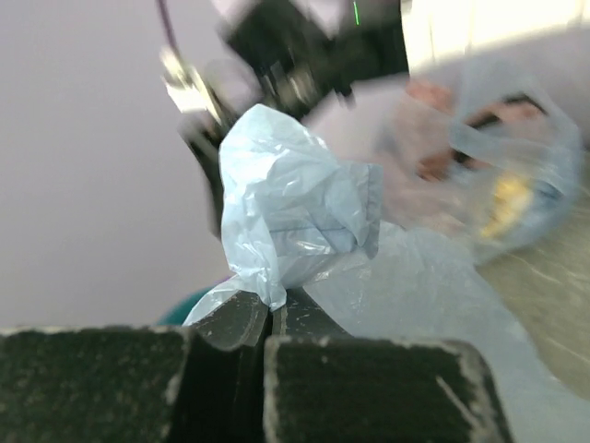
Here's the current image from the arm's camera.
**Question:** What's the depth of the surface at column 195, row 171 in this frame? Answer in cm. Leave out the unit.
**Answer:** 80

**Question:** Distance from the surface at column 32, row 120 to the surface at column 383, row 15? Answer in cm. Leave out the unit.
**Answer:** 55

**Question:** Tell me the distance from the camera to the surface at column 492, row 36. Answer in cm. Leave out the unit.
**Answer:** 28

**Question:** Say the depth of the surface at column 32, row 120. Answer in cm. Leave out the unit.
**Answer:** 56

